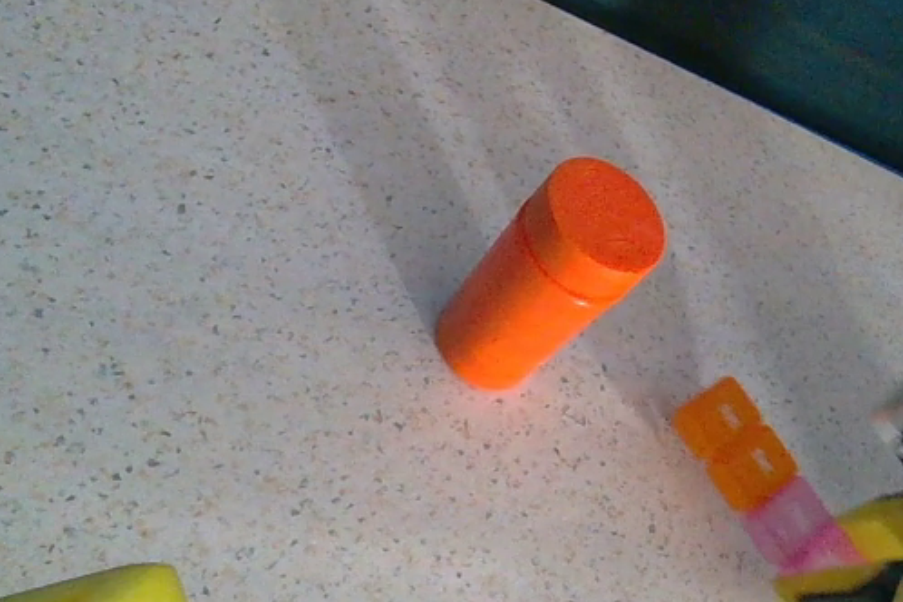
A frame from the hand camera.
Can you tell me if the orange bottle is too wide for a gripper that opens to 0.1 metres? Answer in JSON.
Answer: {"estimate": false}
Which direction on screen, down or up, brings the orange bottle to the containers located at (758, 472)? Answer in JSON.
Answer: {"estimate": "down"}
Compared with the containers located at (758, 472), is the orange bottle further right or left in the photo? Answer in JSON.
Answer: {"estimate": "left"}
